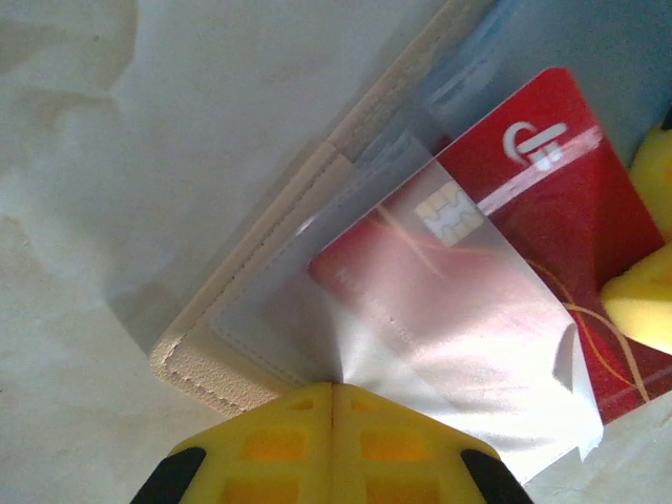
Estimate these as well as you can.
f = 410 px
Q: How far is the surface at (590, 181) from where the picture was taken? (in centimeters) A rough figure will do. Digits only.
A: 7
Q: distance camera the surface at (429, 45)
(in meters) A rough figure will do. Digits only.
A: 0.08
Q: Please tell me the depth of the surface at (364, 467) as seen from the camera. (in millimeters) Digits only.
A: 60
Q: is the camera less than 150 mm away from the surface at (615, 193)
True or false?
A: True.
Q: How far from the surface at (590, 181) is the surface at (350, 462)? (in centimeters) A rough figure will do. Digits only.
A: 6
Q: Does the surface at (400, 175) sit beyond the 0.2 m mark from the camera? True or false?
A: False.
